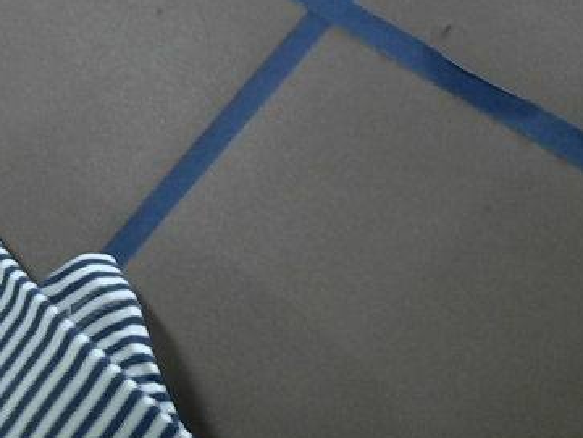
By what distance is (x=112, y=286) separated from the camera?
0.717 ft

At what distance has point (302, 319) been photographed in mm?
217

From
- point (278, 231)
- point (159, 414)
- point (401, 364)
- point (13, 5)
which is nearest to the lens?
point (159, 414)

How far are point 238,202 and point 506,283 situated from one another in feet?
0.273

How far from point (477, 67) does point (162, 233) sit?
11.0 centimetres

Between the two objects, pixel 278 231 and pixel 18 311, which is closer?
pixel 18 311

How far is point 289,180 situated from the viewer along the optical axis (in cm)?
23.4

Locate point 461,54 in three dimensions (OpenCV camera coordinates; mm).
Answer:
(52, -51, 237)

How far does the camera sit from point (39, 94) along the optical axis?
0.268 metres

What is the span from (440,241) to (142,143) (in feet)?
0.340

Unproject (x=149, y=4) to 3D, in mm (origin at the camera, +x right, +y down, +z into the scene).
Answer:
(-52, -78, 272)

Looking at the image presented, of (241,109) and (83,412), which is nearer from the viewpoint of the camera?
(83,412)

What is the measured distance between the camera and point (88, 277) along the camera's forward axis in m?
0.224

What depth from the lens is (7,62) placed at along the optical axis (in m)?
0.277

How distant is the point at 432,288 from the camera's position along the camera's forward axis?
0.699 ft

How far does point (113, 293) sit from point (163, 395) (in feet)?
0.119

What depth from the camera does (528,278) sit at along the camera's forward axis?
20.9 centimetres

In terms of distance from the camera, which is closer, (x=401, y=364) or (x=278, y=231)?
(x=401, y=364)

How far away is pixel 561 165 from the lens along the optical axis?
8.59 inches

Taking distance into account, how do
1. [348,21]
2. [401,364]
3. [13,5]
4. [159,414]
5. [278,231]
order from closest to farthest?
1. [159,414]
2. [401,364]
3. [278,231]
4. [348,21]
5. [13,5]

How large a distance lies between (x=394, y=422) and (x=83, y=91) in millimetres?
156

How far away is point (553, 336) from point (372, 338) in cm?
4.7

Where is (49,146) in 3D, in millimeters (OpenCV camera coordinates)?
(-85, -26, 259)
